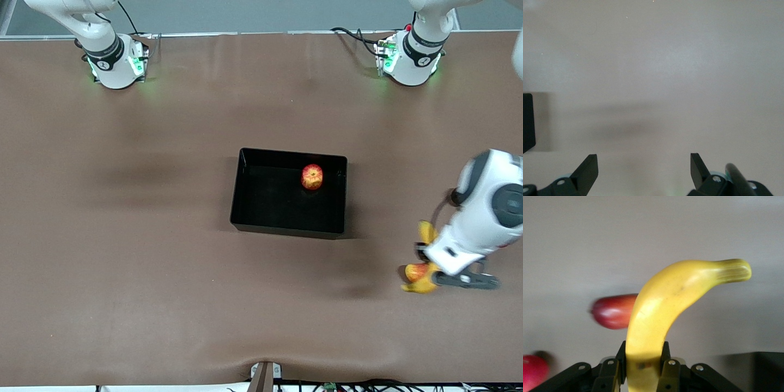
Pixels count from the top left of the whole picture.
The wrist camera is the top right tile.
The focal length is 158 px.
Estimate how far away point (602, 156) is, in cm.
66.5
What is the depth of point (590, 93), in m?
0.630
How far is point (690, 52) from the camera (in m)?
0.604
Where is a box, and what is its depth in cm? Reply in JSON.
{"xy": [527, 122], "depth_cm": 59.9}
